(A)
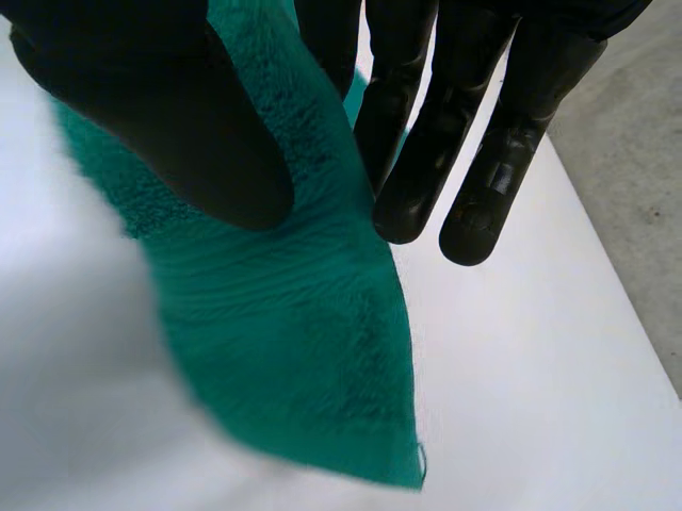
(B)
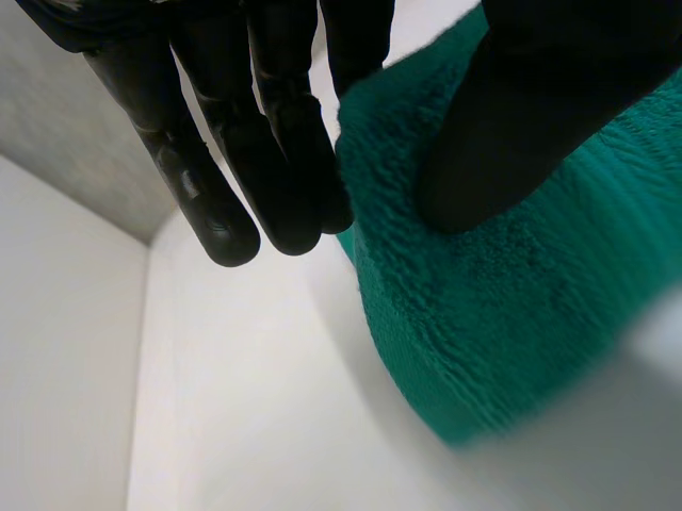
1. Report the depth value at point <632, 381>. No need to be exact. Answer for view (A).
51 cm
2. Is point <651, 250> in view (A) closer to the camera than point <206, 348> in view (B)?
No
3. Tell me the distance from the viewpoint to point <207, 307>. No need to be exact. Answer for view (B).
42 cm
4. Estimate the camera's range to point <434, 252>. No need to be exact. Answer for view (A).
36 cm
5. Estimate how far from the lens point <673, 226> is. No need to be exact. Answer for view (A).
56 cm
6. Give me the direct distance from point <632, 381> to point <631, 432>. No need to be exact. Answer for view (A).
8 cm
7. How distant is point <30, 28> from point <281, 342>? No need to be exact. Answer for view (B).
57 cm
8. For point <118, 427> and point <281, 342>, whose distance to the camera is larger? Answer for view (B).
Point <118, 427>
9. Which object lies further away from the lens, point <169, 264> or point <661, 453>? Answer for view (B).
Point <169, 264>
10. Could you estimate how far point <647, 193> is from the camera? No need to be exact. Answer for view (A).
57 cm
